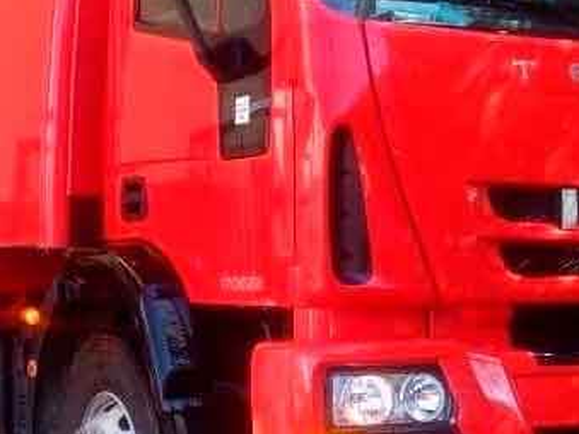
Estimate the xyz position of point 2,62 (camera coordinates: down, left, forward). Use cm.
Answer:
(-63, 117, 612)

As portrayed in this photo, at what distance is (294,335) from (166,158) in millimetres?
979

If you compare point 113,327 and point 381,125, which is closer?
point 381,125

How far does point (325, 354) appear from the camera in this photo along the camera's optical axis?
423 cm

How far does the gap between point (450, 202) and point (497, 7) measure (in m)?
0.68

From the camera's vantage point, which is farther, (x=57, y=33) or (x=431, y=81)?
(x=57, y=33)

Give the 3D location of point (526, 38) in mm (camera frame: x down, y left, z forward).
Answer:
(-538, -712, 4619)

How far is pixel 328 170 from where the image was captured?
14.2 feet

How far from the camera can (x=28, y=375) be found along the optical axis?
20.3ft

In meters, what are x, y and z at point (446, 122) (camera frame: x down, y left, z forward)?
(-0.27, -0.45, 4.43)

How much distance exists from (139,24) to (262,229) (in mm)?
1149

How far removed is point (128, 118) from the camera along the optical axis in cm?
535

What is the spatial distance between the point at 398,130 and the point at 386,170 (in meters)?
0.12

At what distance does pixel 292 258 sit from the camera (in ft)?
14.3

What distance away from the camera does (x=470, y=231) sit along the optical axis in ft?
14.5

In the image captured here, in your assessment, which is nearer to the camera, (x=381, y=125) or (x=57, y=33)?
(x=381, y=125)

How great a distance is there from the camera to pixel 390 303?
4.36 m

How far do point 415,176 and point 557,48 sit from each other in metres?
0.65

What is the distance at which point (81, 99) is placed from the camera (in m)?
5.60

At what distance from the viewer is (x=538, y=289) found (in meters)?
4.53

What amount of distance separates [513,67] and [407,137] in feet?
1.39
